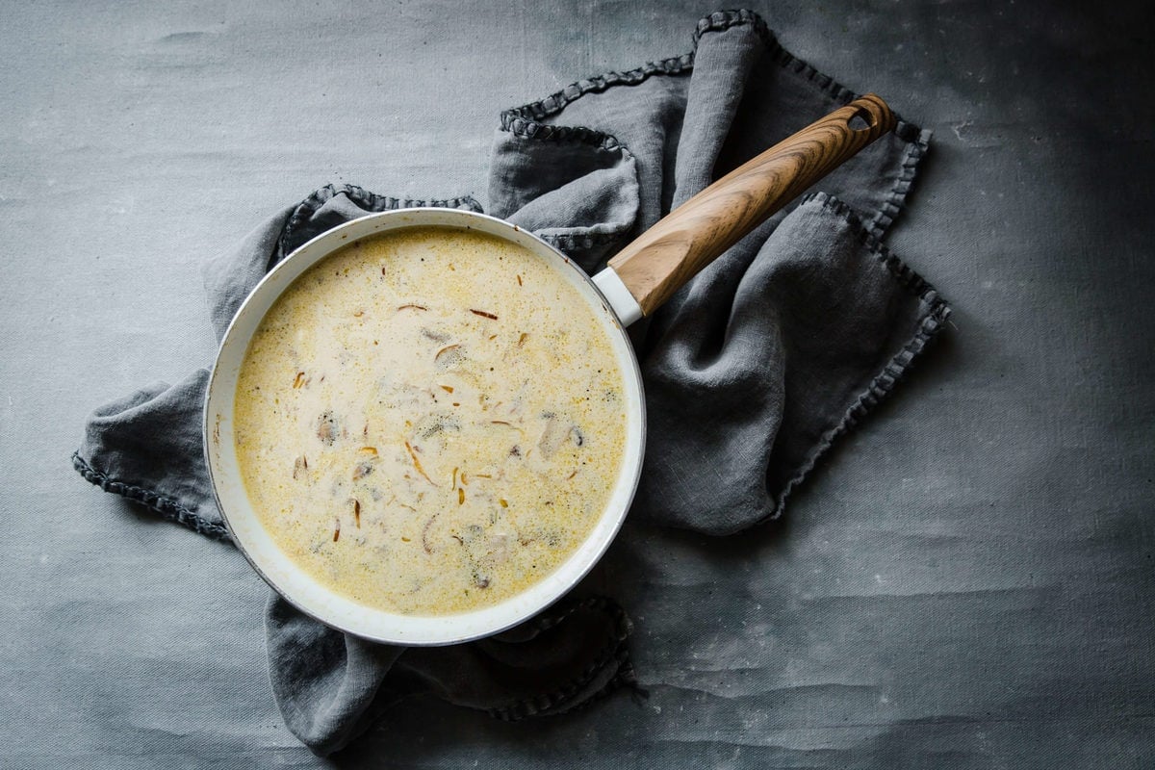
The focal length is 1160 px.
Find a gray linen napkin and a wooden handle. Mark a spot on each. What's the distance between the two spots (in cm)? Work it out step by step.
Gray linen napkin: at (697, 351), depth: about 59.2 cm
Wooden handle: at (744, 202), depth: about 53.4 cm
Offset across the image: about 6.8 cm
Depth offset = 59.2 - 53.4 = 5.8 cm
Total distance = sqrt(offset across the image^2 + depth offset^2) = sqrt(6.8^2 + 5.8^2) = 8.9 cm
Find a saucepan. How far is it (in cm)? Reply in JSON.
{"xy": [610, 312], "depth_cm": 52.3}
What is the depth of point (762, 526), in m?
0.608
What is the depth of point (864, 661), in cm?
60.3
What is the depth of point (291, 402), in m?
0.542
